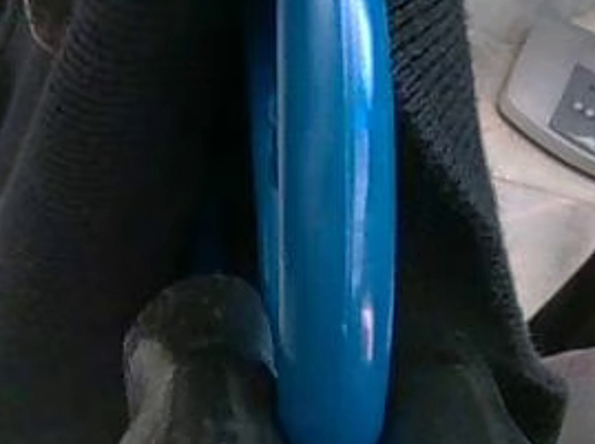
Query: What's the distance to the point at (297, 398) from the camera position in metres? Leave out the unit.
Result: 0.069
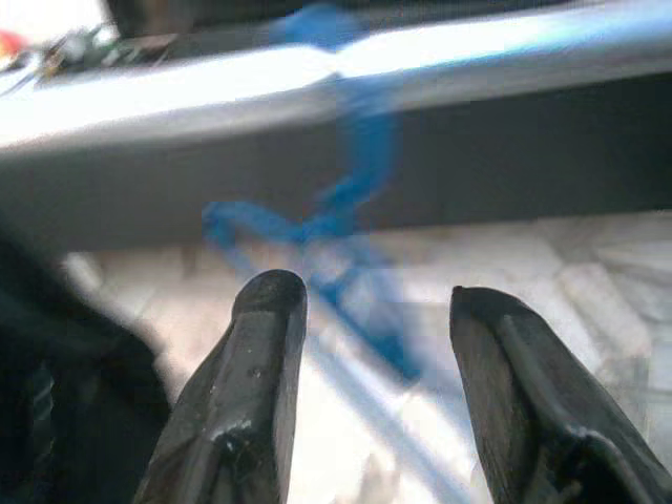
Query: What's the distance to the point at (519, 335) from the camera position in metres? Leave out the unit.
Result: 0.071
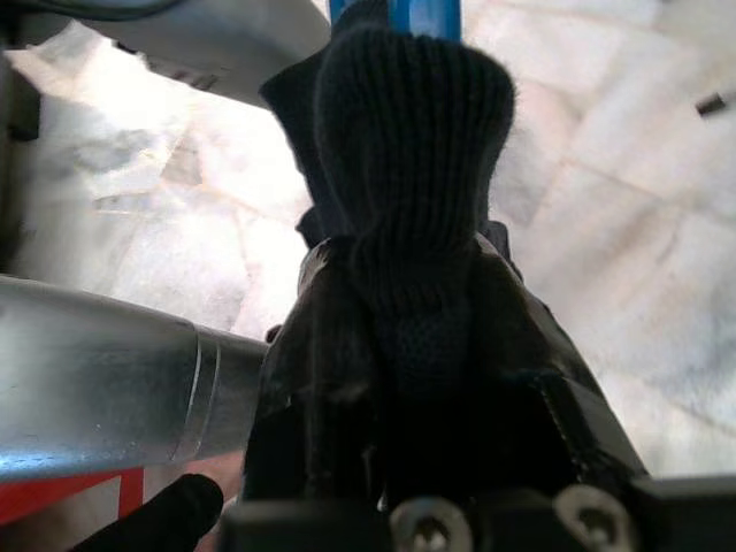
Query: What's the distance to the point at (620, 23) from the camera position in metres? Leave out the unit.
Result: 0.832
